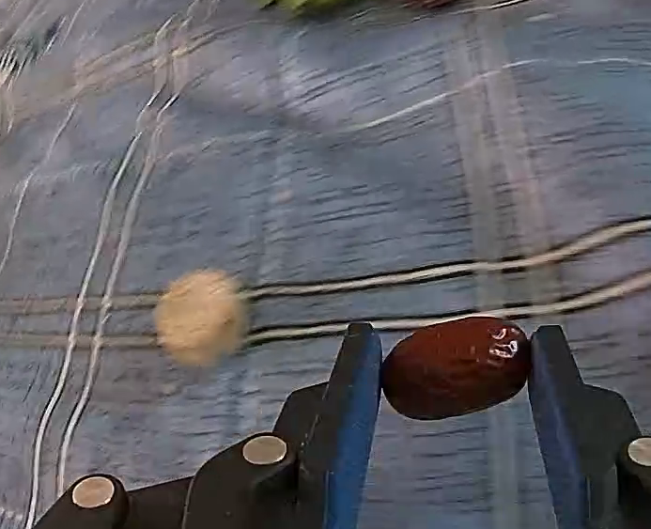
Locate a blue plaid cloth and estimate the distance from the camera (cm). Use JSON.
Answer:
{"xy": [646, 145], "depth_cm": 15.6}

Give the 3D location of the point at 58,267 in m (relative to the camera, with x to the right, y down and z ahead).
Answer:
(-0.116, 0.004, 0.232)

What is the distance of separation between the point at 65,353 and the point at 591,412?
0.607ft

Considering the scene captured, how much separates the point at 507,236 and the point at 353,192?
0.057 m

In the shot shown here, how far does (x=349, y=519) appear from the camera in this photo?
0.270 feet

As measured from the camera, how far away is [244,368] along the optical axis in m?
0.172

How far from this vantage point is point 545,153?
17.0 cm

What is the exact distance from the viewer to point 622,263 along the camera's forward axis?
0.142 m

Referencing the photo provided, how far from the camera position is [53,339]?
210 mm

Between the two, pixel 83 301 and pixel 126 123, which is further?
pixel 126 123

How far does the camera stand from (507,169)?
0.174 m

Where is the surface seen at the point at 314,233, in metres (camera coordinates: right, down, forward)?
(-0.004, -0.010, 0.191)

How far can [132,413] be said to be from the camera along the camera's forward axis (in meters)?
0.177

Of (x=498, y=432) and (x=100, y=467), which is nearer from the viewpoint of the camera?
(x=498, y=432)

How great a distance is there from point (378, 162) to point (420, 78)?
0.041m

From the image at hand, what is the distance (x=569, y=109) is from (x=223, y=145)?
0.136 metres

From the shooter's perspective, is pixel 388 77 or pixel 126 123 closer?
pixel 388 77

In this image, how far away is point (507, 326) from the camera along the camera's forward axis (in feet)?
0.376
